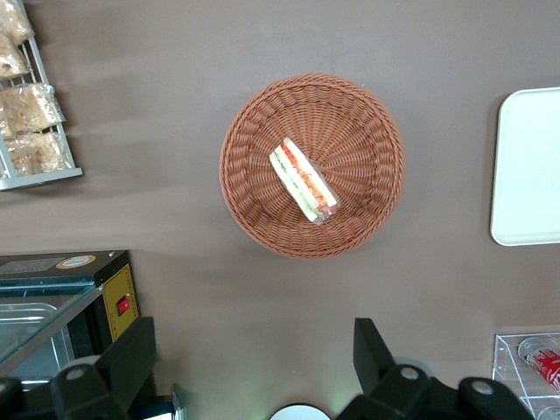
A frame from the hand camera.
Operator: depth from camera for the spot at (125,295)
(Unit: centimetres) Just the number.
Robot: 61.8
Operator: which is deeper the spot at (321,332) or the spot at (344,120)
Robot: spot at (321,332)
Operator: How far is the spot at (318,352) from me, looking through this camera? (Unit: centimetres) Just the number.
Robot: 68.5
